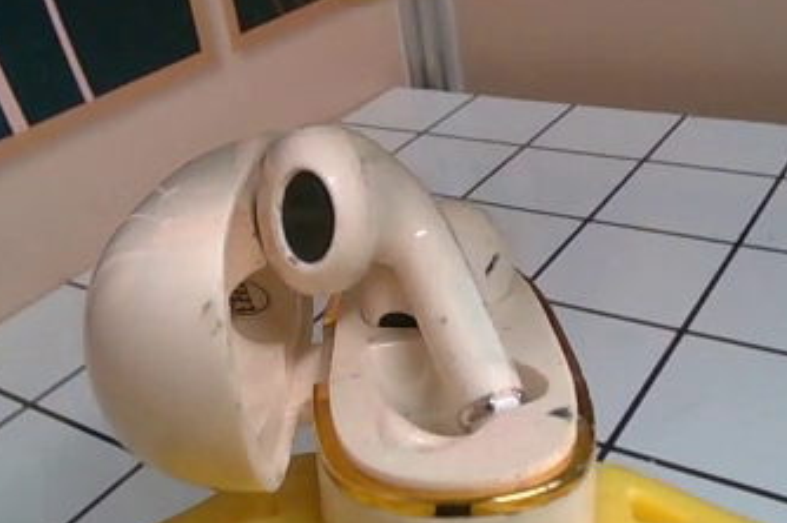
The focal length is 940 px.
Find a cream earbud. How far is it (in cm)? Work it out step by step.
Location: (345, 210)
Endpoints: (268, 149), (521, 402)
Size in pixels = √((521 − 268)² + (402 − 149)²) = 358 px
Physical size ≈ 2.9 cm
Depth = focal length × physical size / size in pixels = 940 × 2.9 / 358 = 7.6 cm
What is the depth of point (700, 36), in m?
0.80
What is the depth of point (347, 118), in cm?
86.0
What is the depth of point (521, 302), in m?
0.09
